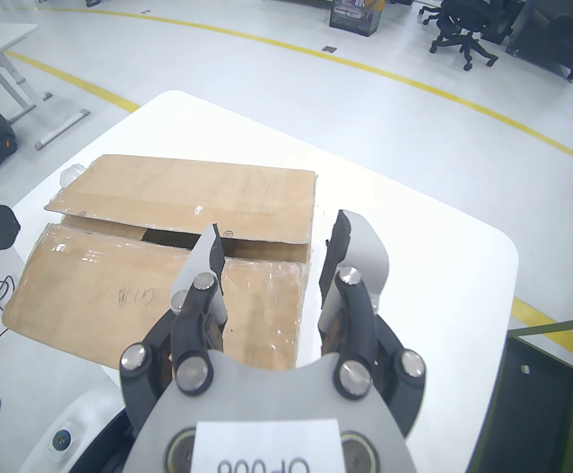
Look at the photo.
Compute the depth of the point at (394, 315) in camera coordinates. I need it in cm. approx. 33.9 cm
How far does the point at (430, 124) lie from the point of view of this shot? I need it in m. approx. 1.449 m
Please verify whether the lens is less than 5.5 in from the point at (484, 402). no
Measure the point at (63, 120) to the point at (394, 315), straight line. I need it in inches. approx. 96.7 in
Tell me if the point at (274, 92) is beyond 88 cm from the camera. yes
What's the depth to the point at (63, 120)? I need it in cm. approx. 158.3 cm
